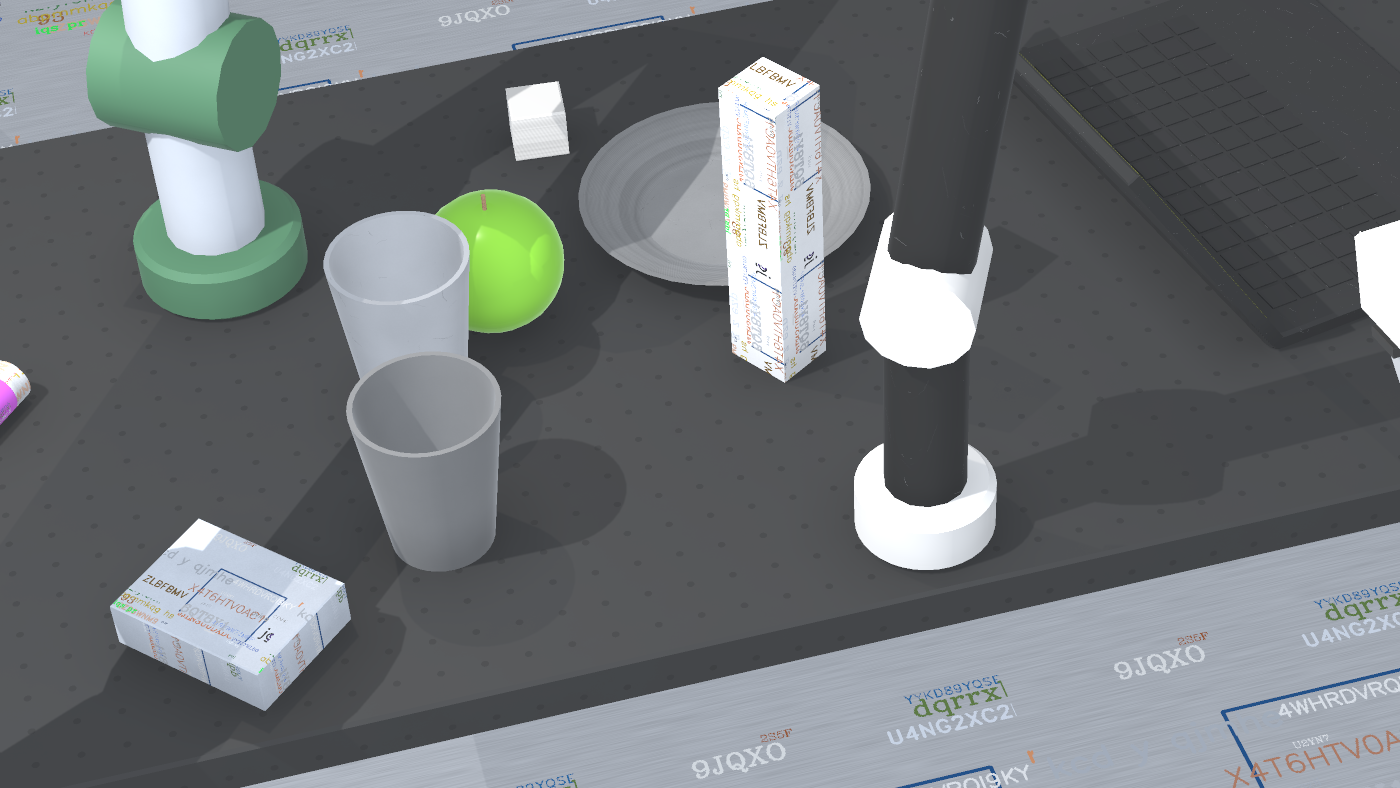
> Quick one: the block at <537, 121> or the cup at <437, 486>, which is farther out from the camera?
the block
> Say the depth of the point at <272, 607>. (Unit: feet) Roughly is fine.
about 5 feet
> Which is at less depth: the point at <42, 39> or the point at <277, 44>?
the point at <277, 44>
